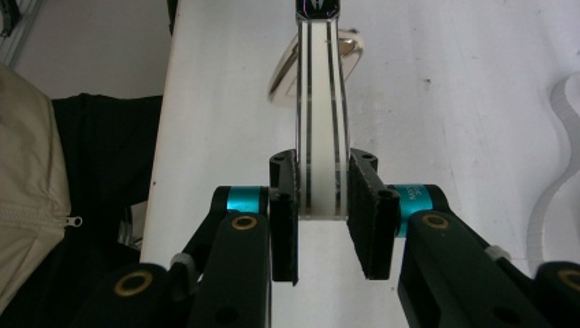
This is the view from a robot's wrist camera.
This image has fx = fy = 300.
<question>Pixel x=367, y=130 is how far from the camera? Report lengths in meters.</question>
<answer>Roughly 0.272 meters from the viewpoint.</answer>
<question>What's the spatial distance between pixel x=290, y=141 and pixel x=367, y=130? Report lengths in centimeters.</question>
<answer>That's roughly 7.1 centimeters.</answer>
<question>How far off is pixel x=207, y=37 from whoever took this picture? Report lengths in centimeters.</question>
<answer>Estimated at 31.9 centimeters.</answer>
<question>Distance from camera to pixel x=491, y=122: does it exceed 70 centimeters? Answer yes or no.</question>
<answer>No</answer>
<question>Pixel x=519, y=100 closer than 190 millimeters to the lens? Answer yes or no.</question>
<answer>No</answer>
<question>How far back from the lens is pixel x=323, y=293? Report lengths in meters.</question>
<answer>About 0.227 meters.</answer>
